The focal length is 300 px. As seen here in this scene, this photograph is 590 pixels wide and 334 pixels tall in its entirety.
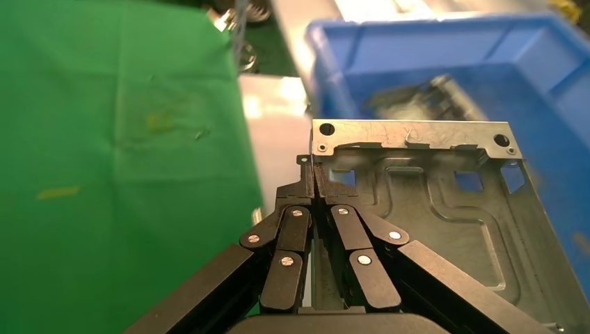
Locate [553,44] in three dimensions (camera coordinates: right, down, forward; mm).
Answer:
(322, -158, 377)

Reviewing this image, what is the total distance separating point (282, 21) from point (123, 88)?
1.290 feet

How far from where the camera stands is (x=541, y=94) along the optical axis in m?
0.393

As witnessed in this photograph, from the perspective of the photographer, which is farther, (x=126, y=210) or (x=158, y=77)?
(x=158, y=77)

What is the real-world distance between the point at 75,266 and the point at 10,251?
3.34 inches

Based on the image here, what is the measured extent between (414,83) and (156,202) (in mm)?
442

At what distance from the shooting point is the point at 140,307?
42.8cm

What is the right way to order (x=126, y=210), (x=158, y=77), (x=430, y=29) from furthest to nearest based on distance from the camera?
(x=158, y=77), (x=126, y=210), (x=430, y=29)

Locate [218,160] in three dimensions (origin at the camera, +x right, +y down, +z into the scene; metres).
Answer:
(-0.155, -0.020, 0.598)

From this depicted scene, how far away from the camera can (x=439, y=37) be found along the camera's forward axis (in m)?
0.369

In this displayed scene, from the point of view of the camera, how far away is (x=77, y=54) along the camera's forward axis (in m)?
0.635

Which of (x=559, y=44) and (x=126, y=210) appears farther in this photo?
(x=126, y=210)

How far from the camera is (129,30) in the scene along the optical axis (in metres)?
0.718

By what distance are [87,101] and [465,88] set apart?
652 millimetres

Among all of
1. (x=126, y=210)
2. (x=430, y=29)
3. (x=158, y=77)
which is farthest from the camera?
(x=158, y=77)

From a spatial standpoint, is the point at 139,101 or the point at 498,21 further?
the point at 139,101

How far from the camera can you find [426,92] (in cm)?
37.1

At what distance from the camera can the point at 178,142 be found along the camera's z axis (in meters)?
0.591

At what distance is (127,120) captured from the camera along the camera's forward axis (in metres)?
0.584

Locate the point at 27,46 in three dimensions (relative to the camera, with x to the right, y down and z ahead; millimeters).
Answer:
(-544, -249, 607)

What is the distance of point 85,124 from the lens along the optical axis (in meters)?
0.553

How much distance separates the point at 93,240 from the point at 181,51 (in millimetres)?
487

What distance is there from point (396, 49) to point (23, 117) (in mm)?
623
